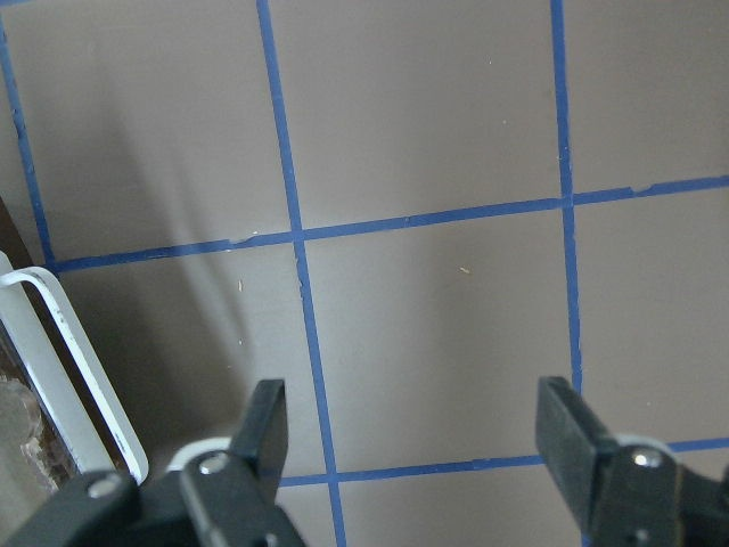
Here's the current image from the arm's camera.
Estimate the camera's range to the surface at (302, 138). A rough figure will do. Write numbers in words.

forty-six centimetres

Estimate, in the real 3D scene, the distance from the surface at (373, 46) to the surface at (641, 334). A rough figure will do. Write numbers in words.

thirty-four centimetres

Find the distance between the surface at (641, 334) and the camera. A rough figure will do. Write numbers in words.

forty-seven centimetres

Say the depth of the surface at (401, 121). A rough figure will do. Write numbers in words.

forty-five centimetres

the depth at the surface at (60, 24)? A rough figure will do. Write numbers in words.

forty-six centimetres

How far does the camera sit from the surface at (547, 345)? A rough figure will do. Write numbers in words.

forty-eight centimetres

